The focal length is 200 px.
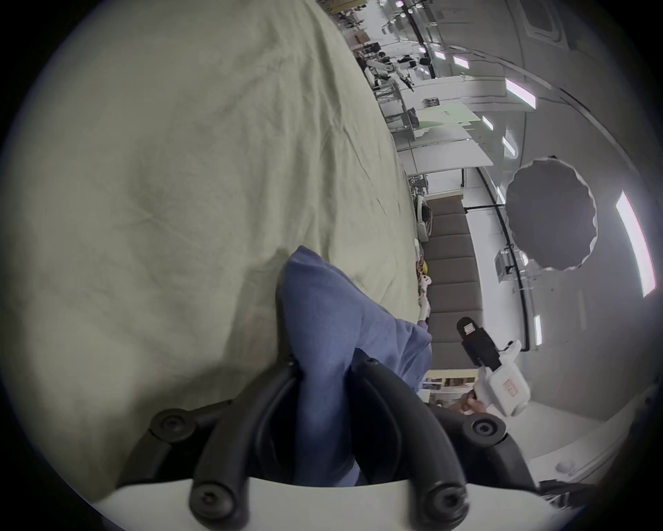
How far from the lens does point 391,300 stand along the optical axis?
29.9cm

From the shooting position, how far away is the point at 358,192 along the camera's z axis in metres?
0.207

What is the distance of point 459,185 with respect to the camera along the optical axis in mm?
7184

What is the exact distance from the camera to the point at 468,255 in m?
0.990

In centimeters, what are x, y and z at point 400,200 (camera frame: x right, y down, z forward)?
(22.0, -21.1, 57.8)

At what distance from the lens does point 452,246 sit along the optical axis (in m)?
1.058

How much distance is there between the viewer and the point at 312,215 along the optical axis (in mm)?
123

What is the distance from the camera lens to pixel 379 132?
0.453m

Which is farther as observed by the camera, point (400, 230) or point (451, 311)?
point (451, 311)

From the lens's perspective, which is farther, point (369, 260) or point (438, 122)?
point (438, 122)

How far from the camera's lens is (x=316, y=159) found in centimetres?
13.2

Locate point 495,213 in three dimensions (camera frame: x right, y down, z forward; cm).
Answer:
(630.6, -204.8, 566.7)

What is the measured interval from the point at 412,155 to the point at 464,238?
8.739 ft

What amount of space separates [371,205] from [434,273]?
3.248 feet

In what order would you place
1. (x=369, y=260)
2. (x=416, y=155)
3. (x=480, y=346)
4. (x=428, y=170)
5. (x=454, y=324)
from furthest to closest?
1. (x=416, y=155)
2. (x=428, y=170)
3. (x=454, y=324)
4. (x=480, y=346)
5. (x=369, y=260)

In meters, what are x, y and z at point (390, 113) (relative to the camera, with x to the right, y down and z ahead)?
(1.452, -3.791, 3.761)

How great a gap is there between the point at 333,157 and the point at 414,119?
4063 mm

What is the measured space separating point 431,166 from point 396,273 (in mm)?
3014

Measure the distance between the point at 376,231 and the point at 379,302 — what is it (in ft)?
0.309

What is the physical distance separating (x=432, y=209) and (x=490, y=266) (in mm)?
6143

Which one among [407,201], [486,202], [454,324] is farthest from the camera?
[486,202]

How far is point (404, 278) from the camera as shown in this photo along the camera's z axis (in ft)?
1.496

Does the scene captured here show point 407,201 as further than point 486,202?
No
